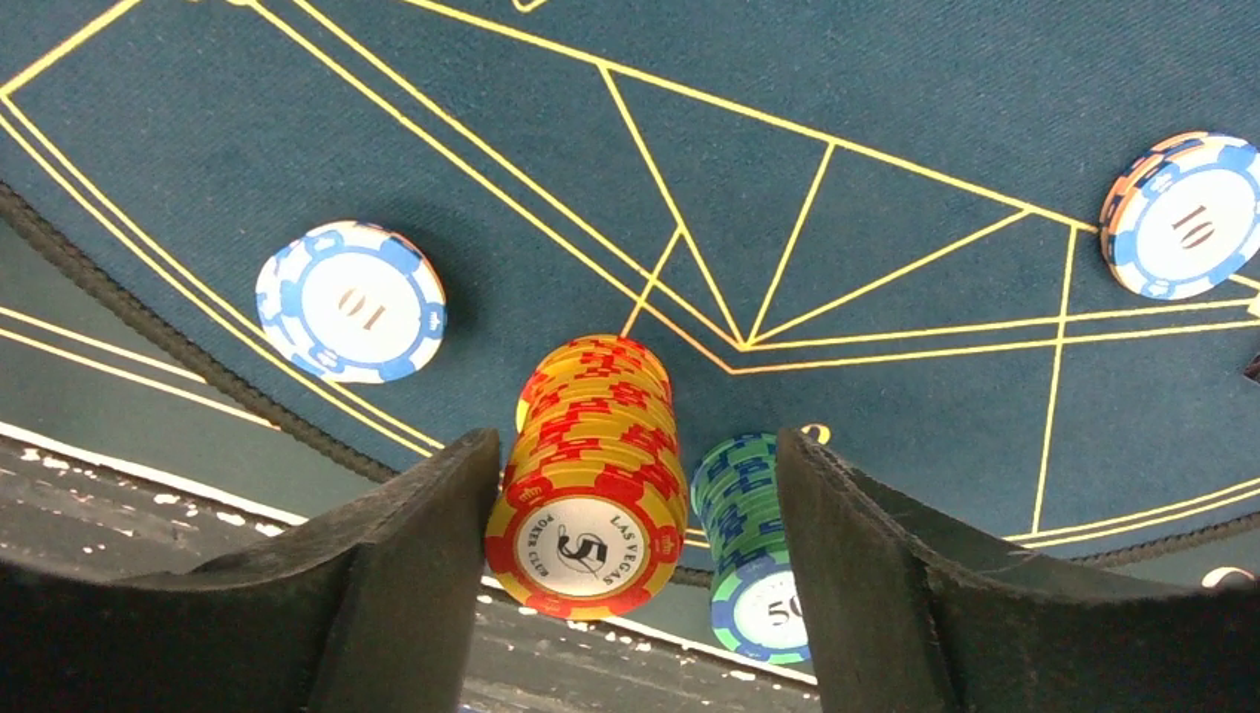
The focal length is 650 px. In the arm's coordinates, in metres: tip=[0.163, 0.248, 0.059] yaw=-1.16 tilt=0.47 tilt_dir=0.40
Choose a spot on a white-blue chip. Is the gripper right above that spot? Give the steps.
White-blue chip: at (352, 297)
Spot straight below the gripper: (633, 479)
Offset right in the picture ≈ -0.069 m
Offset up in the picture ≈ 0.038 m
Picture right, in the arm's axes = (cos(yaw), sin(yaw)) = (cos(-1.16), sin(-1.16)) = (0.399, -0.917)
Picture up, in the arm's axes = (-sin(yaw), cos(yaw)) = (0.917, 0.399)
Move = offset right * picture right + offset up * picture up = -0.069 * (0.399, -0.917) + 0.038 * (0.917, 0.399) = (0.007, 0.078) m
Goal = tip + move = (0.163, 0.248) + (0.007, 0.078) = (0.170, 0.326) m
Length of the move = sqrt(0.007^2 + 0.078^2) = 0.078 m
Lined up (within 0.02 m)? 0.078 >= 0.02, so no
